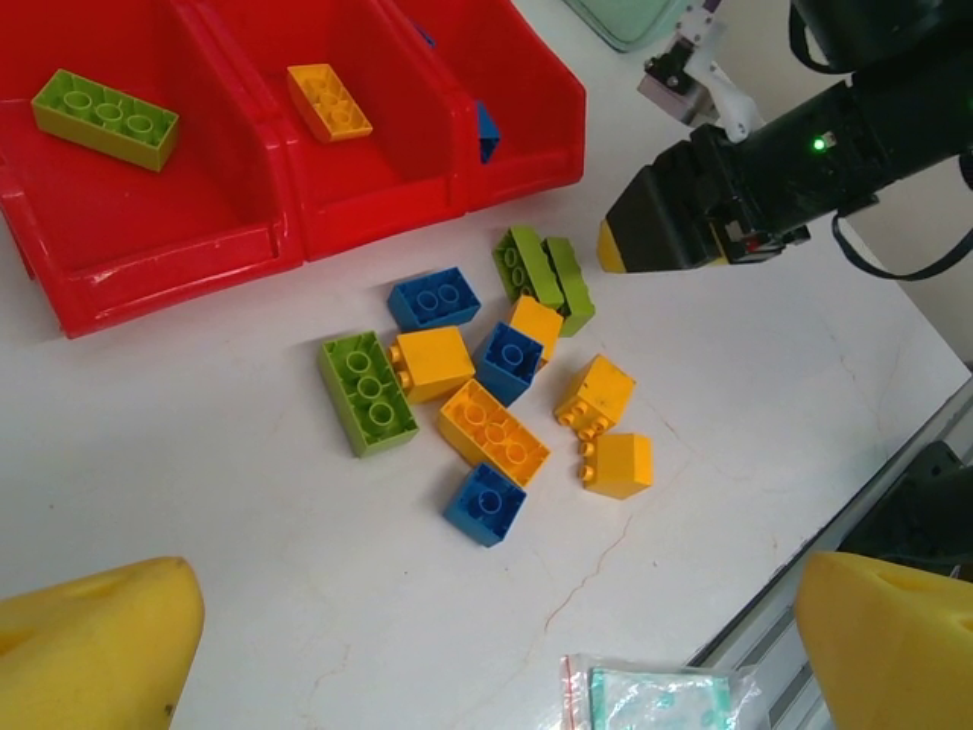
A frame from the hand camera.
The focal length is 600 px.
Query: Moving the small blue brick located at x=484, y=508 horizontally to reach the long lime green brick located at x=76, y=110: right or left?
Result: left
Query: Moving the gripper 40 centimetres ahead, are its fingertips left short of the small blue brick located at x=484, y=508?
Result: no
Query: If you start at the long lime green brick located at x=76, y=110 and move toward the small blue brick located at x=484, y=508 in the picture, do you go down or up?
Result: down
